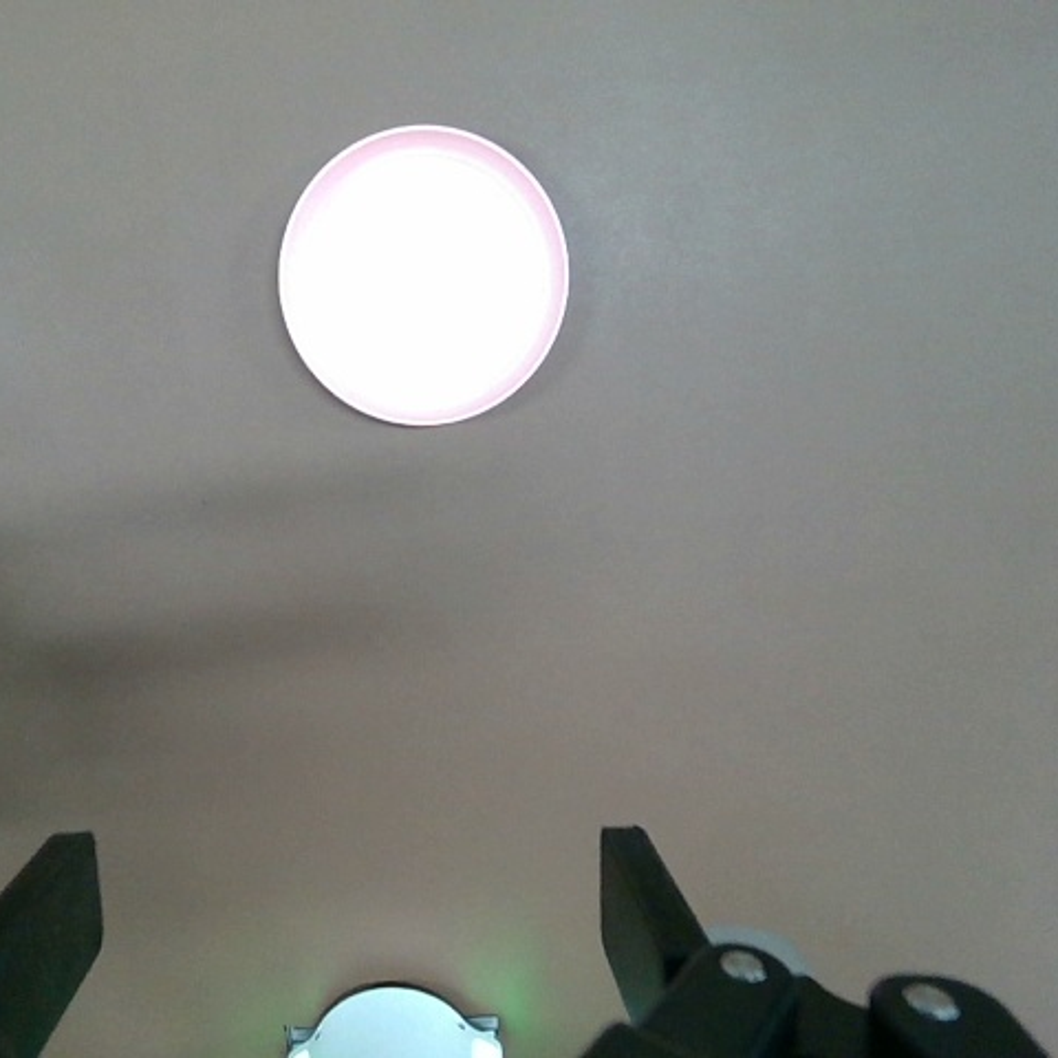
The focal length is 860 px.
1. 9 cm: is the pink plate wider than that? (Y/N)
Y
2. If I'm looking through this camera, how far away is the pink plate?
58.7 cm
